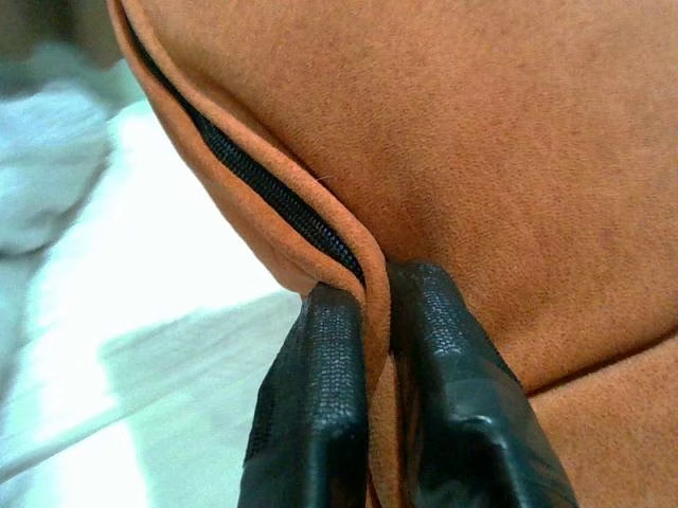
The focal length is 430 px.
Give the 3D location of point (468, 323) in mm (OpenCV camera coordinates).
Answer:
(20, 11, 69)

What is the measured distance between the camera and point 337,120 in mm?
95

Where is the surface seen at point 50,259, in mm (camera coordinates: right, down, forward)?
(-329, 7, 480)

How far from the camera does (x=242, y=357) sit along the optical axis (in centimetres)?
42.2

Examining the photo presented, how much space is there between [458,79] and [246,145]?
0.048m

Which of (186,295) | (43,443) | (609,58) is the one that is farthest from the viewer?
(186,295)

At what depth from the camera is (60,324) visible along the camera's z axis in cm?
43.3

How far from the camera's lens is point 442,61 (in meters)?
0.094

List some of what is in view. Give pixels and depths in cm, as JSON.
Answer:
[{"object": "black zipper", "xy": [264, 195], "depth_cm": 9.4}]

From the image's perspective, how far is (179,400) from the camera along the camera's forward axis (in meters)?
0.378

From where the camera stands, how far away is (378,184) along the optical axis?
94 millimetres

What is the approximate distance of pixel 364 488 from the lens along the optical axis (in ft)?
0.197

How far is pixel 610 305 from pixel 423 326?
5.2 cm

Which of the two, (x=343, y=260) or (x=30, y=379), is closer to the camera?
(x=343, y=260)

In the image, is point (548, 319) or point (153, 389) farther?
point (153, 389)

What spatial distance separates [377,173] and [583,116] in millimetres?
49

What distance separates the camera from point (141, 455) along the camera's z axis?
0.336 metres

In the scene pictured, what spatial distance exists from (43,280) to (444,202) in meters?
0.501
